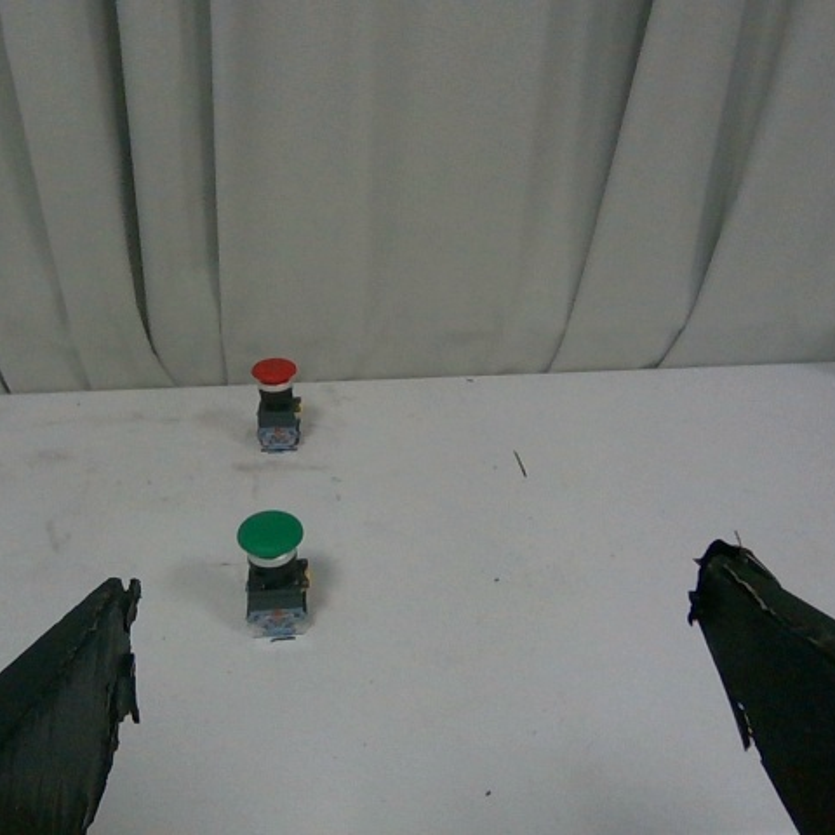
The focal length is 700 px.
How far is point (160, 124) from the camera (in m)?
0.55
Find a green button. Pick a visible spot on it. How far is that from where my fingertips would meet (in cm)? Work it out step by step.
Where the fingertips would meet: pixel (386, 581), depth: about 10.0 cm
Green button: pixel (270, 534), depth: about 40.1 cm
Ahead = object depth - fingertip depth = 40.1 - 10.0 = 30.1 cm
Right of the fingertips: about -4.3 cm
Down from the fingertips: about 4.0 cm
Straight-line distance = sqrt(ahead^2 + right^2 + down^2) = sqrt(30.1^2 + (-4.3)^2 + 4.0^2) = 30.7 cm
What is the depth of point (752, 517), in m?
0.52
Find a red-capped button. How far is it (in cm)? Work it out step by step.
Position in the image: (270, 373)
Edge pixels: (253, 372), (296, 372)
Apparent span = 296 - 253 = 43 px
Real span: about 3.6 cm
Depth = focal length * real span / apparent span = 700 * 3.6 / 43 = 58.6 cm
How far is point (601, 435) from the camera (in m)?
0.62
